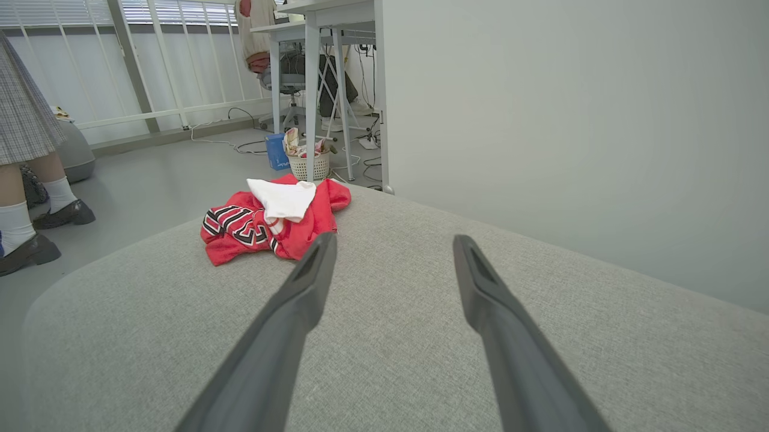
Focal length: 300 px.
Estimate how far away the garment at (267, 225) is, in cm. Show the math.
Actual span ≈ 16.5 cm
Edge pixels: (200, 235), (333, 216)
Span in the image = √((333 − 200)² + (235 − 216)²) = 134 px
Depth = focal length × actual span ÷ span in the image = 300 × 16.5 ÷ 134 = 36.9 cm
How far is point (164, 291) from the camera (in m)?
0.32
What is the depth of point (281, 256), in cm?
35.0
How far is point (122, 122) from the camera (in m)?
2.23
